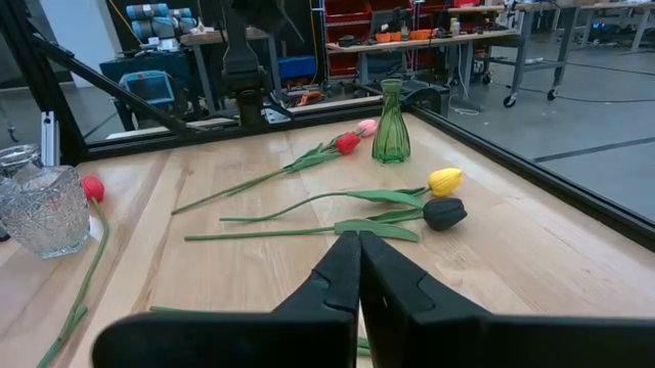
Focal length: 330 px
For this image, is the camera closer to pixel <420, 32> or not, when compared with pixel <324, 171>? True or false? -> false
Would pixel <603, 117> be farther from the viewpoint than pixel <455, 193>? True or false? -> true
what depth is pixel <27, 63> at -> 0.57 m
I want to know how far pixel <621, 129> is from the camera. -> 2.67 m
please estimate depth for pixel <91, 122> -> 3.38 m
Calculate the distance from pixel <91, 122> to pixel <603, 117>. -> 4.92 m
